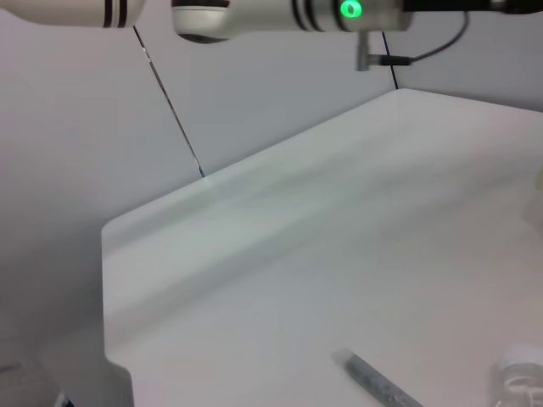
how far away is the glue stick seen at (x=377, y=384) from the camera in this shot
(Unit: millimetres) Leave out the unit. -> 358
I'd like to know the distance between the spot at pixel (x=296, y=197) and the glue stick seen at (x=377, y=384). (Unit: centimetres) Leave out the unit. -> 36.1
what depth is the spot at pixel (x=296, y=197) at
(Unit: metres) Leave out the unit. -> 0.691
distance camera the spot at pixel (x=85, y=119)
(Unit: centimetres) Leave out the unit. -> 81.8
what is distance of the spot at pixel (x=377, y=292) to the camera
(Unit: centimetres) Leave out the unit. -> 45.7
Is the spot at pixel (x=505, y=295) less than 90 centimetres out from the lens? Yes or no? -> Yes
